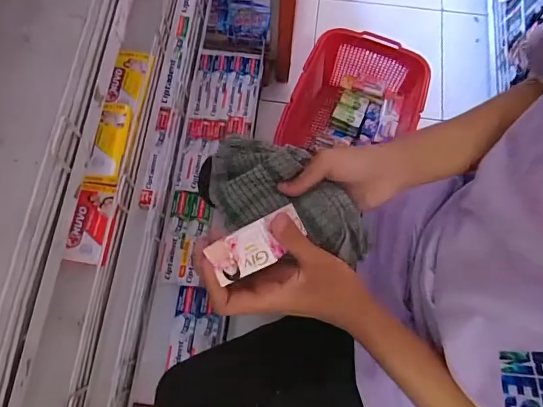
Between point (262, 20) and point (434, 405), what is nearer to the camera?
point (434, 405)

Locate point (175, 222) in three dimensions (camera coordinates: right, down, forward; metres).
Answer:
(-0.217, 0.043, 0.875)

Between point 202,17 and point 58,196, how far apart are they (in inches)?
21.25

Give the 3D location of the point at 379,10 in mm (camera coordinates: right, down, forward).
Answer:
(359, -642, 1287)

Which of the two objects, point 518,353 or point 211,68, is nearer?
point 518,353

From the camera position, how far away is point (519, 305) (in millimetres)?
285

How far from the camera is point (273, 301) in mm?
314

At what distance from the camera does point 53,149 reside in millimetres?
323

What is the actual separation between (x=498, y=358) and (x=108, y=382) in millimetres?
485

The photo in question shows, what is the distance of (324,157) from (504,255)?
173mm

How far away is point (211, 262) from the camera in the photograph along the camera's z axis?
317 millimetres

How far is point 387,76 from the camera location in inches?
40.93

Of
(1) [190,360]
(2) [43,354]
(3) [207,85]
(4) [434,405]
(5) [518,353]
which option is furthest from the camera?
(3) [207,85]

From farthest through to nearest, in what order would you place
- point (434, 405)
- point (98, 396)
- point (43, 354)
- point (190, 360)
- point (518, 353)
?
point (190, 360)
point (98, 396)
point (43, 354)
point (434, 405)
point (518, 353)

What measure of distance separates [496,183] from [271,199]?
207 millimetres

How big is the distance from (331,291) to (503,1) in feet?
3.520

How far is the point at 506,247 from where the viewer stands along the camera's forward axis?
31.4cm

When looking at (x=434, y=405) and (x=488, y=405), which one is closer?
(x=488, y=405)

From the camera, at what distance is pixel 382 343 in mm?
341

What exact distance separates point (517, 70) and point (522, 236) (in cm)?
81.4

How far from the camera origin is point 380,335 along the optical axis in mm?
340

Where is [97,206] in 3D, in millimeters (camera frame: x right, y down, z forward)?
(-206, 4, 459)

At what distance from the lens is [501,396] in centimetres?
29.7
